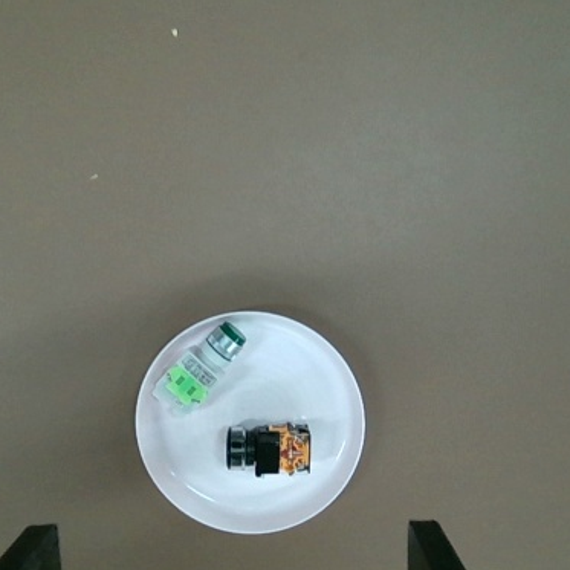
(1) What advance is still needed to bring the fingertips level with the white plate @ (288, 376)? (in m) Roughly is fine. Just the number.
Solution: 0.32
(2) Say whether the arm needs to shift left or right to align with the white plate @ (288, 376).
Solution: right
